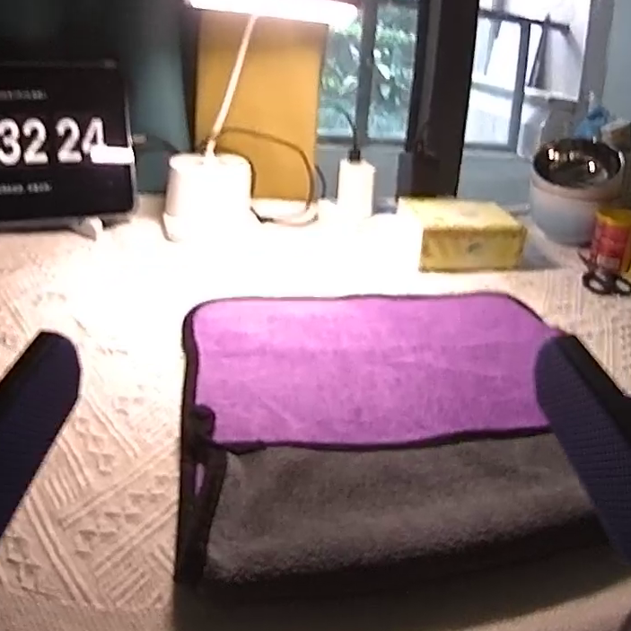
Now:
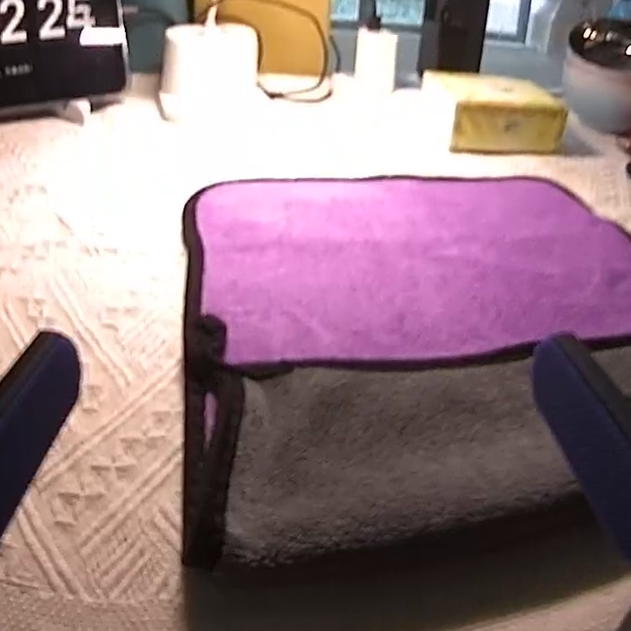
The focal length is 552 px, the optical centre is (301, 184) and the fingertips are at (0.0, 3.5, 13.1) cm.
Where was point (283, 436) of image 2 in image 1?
[255, 494]
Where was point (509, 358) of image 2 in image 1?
[445, 443]
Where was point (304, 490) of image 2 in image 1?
[269, 532]
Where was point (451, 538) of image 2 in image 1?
[380, 570]
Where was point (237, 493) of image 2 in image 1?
[217, 531]
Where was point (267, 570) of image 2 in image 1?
[237, 587]
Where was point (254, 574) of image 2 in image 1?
[228, 591]
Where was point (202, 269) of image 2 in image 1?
[197, 370]
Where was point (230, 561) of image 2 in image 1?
[209, 577]
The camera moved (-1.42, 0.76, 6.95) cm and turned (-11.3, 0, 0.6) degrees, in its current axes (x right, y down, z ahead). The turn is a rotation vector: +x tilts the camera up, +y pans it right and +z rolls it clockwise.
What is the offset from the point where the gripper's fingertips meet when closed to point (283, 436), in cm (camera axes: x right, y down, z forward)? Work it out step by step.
Match in image 1: (255, 494)
Lens distortion: too large to triangulate
Depth ≈ 18.7 cm
Right of the camera ≈ -0.7 cm
Down from the camera ≈ 9.3 cm
From the fingertips = (right, down, depth) - fingertips = (-0.7, 9.3, 18.7) - (0.0, 3.5, 13.1) = (-0.7, 5.8, 5.6) cm
Would the fingertips close on that exact spot? no
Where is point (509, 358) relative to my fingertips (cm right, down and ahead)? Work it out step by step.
Match in image 1: (445, 443)
Lens distortion: large, but it mostly cancels out here
Corrected for the turn = (445, 443) rotated by (11.3, 0, -0.6) degrees = (437, 319)
Disparity in x = 437 - 509 = -72 px
Pixels from centre = 437 - 301 = 136 px
Depth = (focal length · move right - pixels from centre · move ahead) / disparity = (552 · (-1.42) - 136 · 6.95) / (-72) = (-783.84 - 945.2) / (-72) = -1729.04 / (-72) = 24.0 cm
Right of the camera ≈ 9.9 cm
Down from the camera ≈ 8.3 cm
From the fingertips = (right, down, depth) - fingertips = (9.9, 8.3, 24.0) - (0.0, 3.5, 13.1) = (9.9, 4.8, 10.9) cm
Would the fingertips close on that exact spot? no
